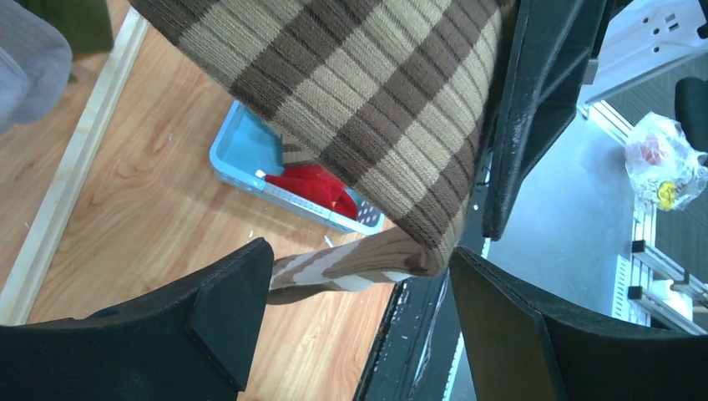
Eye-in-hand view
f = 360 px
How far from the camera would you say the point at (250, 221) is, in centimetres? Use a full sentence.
In this image, the depth of the point at (250, 221) is roughly 45.3 centimetres.
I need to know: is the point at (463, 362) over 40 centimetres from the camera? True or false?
True
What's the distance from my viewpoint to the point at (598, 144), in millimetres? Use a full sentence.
From the viewpoint of this photo, the point at (598, 144) is 825 millimetres away.
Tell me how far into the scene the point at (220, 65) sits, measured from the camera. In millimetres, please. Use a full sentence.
Measured from the camera, the point at (220, 65) is 77 millimetres away.
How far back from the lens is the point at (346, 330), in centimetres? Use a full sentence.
Along the camera's viewing axis, the point at (346, 330) is 47.6 centimetres out.
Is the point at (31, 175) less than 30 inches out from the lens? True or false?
True
